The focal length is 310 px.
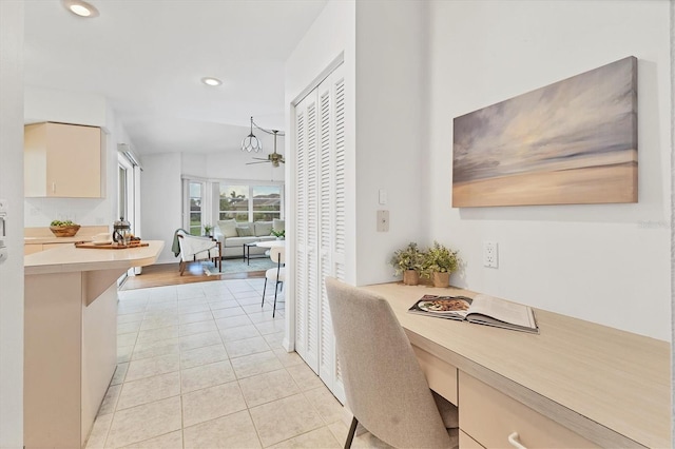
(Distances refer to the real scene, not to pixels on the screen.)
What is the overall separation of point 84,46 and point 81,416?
106 inches

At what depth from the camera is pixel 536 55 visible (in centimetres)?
127

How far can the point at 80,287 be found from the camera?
152 centimetres

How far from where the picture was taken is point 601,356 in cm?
83

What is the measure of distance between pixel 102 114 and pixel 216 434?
3787mm

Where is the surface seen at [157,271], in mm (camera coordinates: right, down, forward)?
(-3536, 923, 6086)

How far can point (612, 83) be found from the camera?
1.02 meters

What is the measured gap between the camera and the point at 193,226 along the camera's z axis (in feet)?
25.2

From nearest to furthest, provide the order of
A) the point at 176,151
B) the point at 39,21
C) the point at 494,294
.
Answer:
the point at 494,294, the point at 39,21, the point at 176,151

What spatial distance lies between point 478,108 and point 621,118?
0.60 metres

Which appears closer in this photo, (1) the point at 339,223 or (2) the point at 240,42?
(1) the point at 339,223

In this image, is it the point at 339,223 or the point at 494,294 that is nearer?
the point at 494,294

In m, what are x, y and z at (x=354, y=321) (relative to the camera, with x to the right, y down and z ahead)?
(0.06, 0.34, 1.07)

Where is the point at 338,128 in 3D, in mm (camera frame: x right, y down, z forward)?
(3, -570, 1829)

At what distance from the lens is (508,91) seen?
137cm

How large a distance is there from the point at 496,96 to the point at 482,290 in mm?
909

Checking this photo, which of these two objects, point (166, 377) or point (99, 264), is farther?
point (166, 377)

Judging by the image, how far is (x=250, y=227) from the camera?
27.1 feet

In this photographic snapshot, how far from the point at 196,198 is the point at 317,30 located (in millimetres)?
6669

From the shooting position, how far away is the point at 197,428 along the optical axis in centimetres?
169

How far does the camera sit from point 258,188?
346 inches

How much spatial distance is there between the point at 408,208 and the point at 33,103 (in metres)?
4.27

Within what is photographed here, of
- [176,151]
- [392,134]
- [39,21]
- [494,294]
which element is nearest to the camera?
[494,294]
